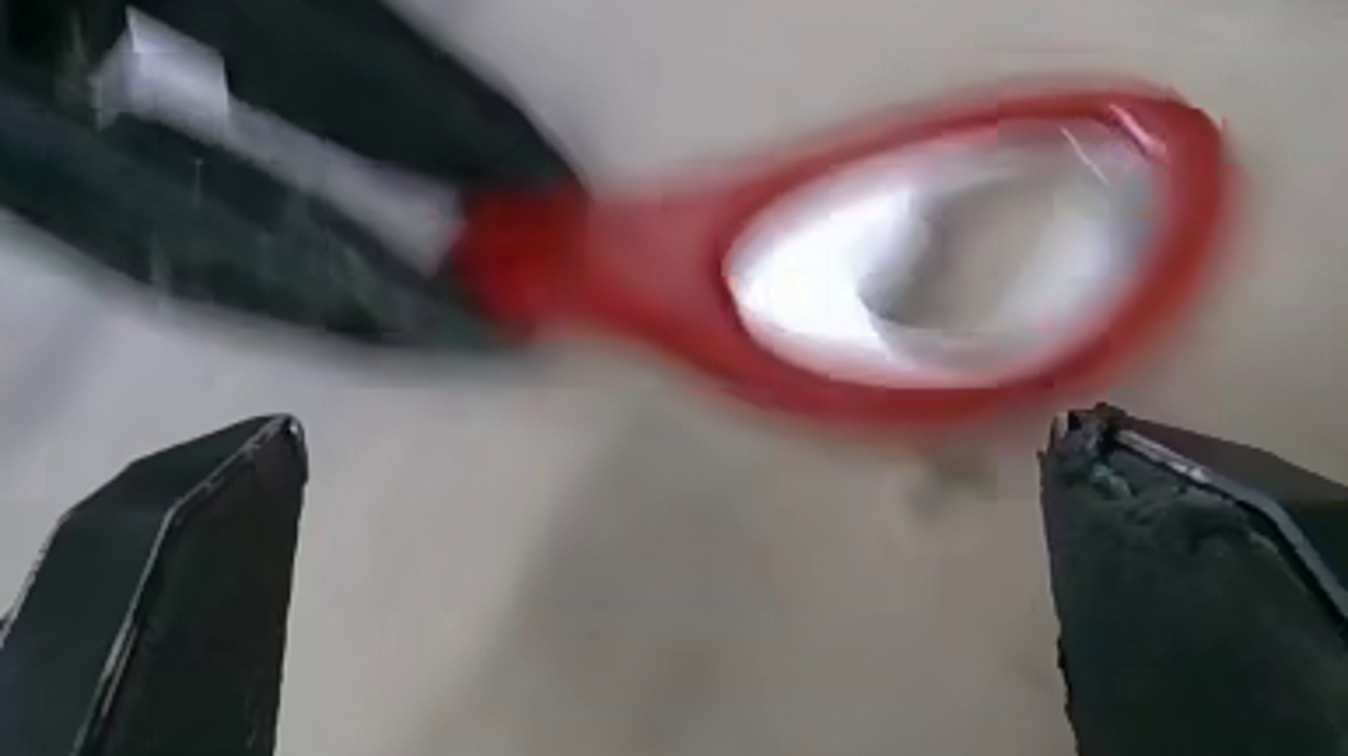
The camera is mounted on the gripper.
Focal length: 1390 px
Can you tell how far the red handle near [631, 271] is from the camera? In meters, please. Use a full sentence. The red handle near [631, 271] sits 0.153 m from the camera.
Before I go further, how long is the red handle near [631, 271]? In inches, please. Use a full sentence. The longest visible dimension of the red handle near [631, 271] is 2.5 in.
